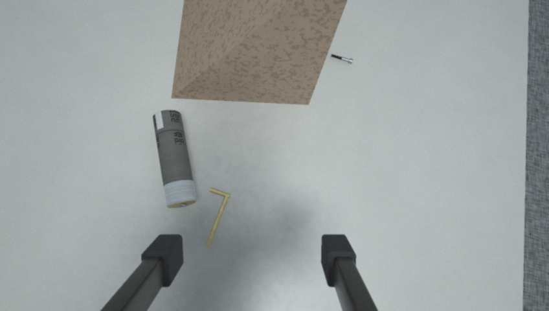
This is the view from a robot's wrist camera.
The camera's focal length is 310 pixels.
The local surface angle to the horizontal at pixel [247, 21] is 52°.
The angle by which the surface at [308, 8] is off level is 90°.
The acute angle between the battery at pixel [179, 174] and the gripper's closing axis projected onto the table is 76°.
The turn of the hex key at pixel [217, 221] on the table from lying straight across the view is 71°.
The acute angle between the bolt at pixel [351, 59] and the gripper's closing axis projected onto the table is 17°.
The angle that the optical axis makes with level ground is 73°.
